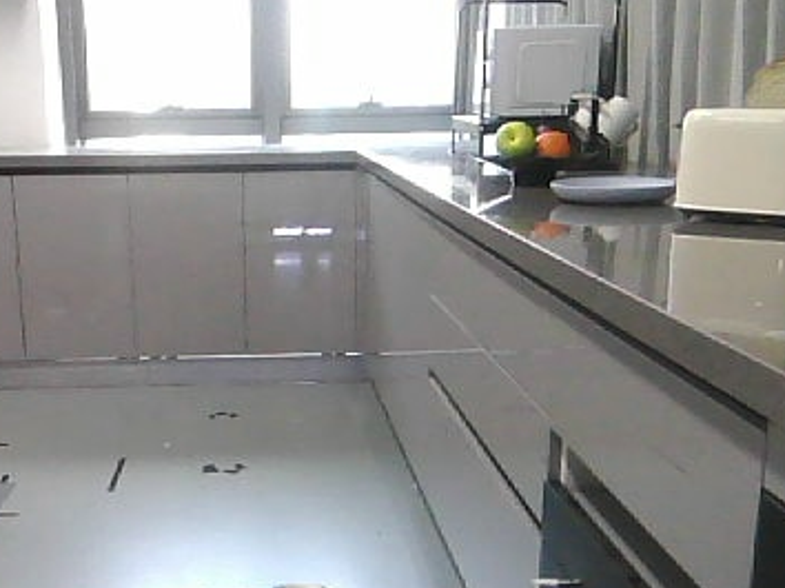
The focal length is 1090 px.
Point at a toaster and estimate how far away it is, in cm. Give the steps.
Location: (766, 165)
Edges: (763, 109), (763, 220)
Apparent size = 220 − 109 = 111 px
True size ≈ 15.0 cm
Depth = focal length × true size / apparent size = 1090 × 15.0 / 111 = 147.3 cm
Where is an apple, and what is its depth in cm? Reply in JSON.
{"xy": [515, 136], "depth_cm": 222.1}
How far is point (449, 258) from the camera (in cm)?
217.9
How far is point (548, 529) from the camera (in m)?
1.52
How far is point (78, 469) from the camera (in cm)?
313.7
